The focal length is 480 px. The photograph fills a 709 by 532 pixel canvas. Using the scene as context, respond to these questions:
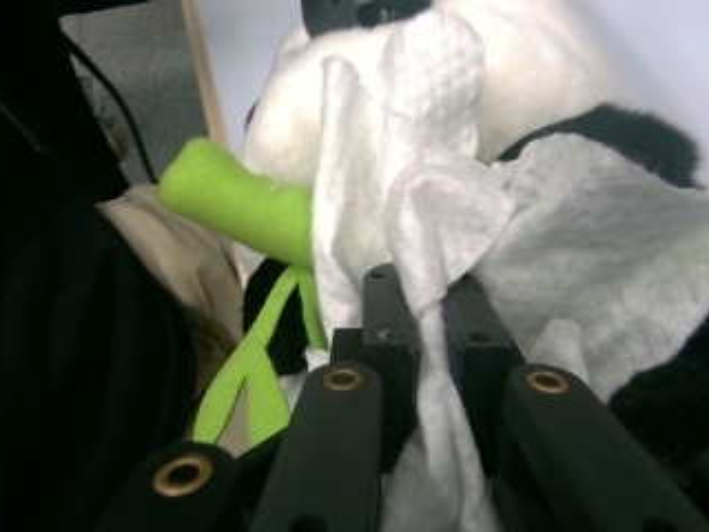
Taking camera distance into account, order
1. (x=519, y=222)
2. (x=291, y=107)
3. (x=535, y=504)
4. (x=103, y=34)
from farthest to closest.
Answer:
(x=103, y=34) → (x=291, y=107) → (x=519, y=222) → (x=535, y=504)

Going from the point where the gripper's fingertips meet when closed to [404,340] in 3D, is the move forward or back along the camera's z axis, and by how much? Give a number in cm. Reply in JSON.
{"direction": "back", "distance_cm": 3.4}

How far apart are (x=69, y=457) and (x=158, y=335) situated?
86mm

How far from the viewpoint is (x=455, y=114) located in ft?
0.42

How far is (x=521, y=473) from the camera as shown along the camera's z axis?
66 mm

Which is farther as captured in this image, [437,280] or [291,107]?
[291,107]

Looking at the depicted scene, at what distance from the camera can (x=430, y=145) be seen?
12.2 centimetres

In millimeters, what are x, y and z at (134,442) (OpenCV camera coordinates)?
(-133, 106, 293)

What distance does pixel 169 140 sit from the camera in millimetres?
1200

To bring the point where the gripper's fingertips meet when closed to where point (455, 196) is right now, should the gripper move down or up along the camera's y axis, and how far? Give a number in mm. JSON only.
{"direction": "up", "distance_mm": 22}

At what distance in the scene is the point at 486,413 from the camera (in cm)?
7.9

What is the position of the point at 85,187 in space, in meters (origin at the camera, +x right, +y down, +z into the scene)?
(-0.207, -0.061, 0.374)

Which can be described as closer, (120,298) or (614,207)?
(614,207)

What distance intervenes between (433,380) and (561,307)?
39mm

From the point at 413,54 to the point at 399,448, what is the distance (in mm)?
96

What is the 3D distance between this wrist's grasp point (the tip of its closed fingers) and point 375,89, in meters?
0.06

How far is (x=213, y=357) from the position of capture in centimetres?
37.2

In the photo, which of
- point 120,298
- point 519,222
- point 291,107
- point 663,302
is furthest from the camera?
point 120,298

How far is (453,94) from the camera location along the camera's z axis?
0.409ft

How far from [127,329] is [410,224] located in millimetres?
265

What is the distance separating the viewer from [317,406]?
6.5 cm

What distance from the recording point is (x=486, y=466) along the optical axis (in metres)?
0.08

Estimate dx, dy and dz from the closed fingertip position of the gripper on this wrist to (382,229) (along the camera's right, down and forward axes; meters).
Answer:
(-0.005, -0.016, 0.007)

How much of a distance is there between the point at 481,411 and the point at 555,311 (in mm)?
36

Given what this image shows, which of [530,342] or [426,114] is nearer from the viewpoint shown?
[530,342]

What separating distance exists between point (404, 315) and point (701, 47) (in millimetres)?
273

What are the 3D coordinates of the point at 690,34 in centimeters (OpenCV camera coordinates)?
(18.4, -12.7, 25.6)
